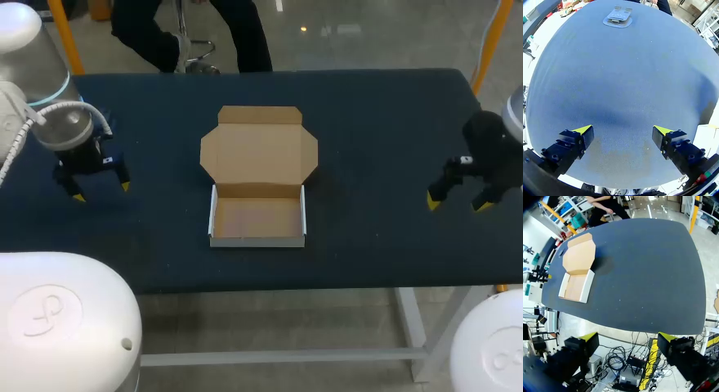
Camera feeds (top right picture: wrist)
Input: does point (596, 117) sit further than 7 centimetres away from the lens
Output: Yes.
Input: How far into the scene is point (684, 56), counting from the camera? (Unit: cm) No need to be exact. Write numbers in words.
Output: Eighteen centimetres.
Input: Measure point (631, 116) to point (649, 88), straight line. (Unit: cm) No need to be exact. Write numbers in words.
Output: Seven centimetres.
Input: Depth to point (649, 88), please. (Unit: cm) No need to be exact. Write numbers in words.
Output: Sixteen centimetres.
Input: What is the distance between the camera and point (560, 135)? (Unit: cm) No need to be exact. Write numbers in words.
Output: Seven centimetres.
Input: Is point (631, 116) in excess of 30 centimetres from the lens?
Output: No.
Input: How much distance separates the camera from point (689, 88)? (Unit: cm) No need to be exact. Write numbers in words.
Output: Seventeen centimetres.
